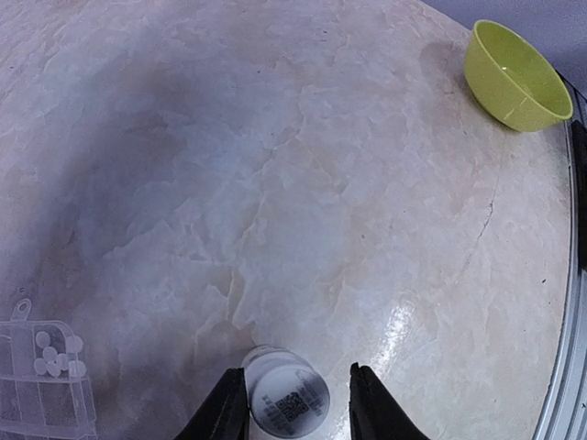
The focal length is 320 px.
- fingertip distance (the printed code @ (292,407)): 0.01 meters.
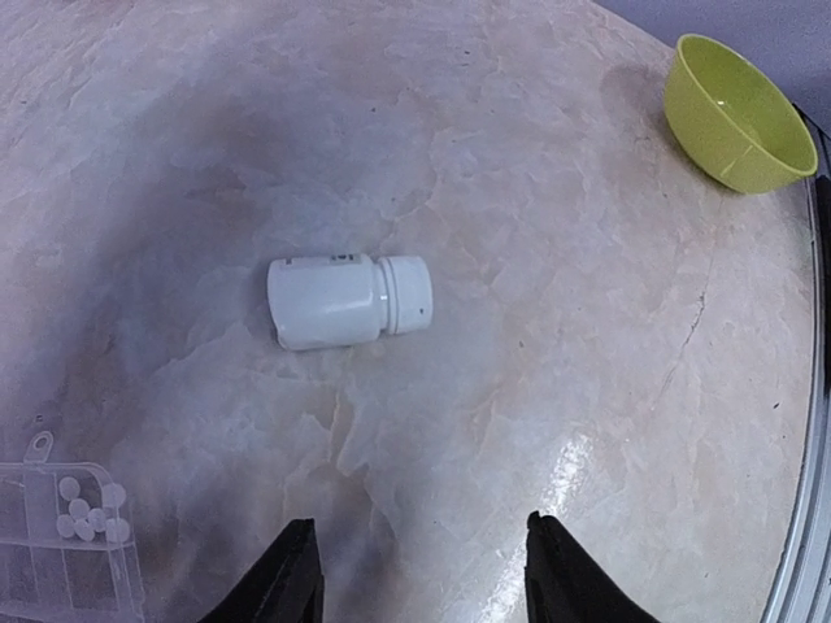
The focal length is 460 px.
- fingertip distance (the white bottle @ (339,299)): 0.08 meters.
